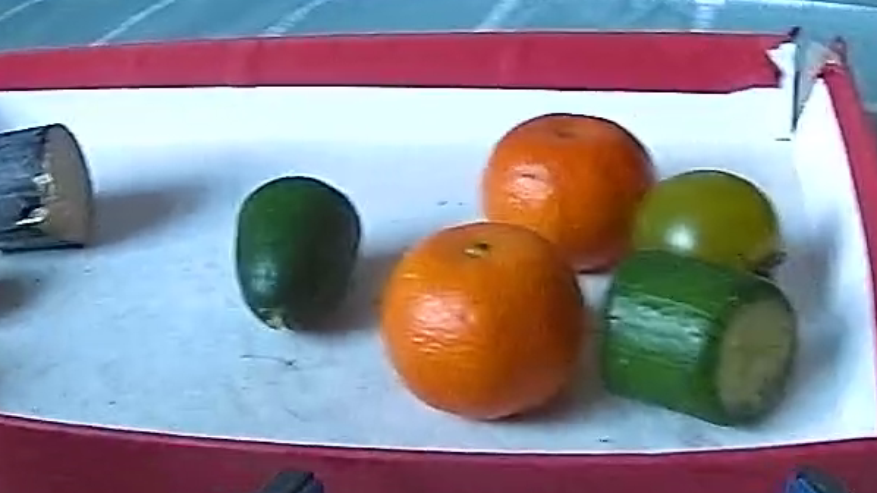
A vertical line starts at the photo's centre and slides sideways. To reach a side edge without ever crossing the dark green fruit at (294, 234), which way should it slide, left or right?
right
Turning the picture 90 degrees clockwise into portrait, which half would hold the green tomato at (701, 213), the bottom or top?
bottom
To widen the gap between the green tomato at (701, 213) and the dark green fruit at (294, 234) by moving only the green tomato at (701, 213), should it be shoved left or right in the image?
right
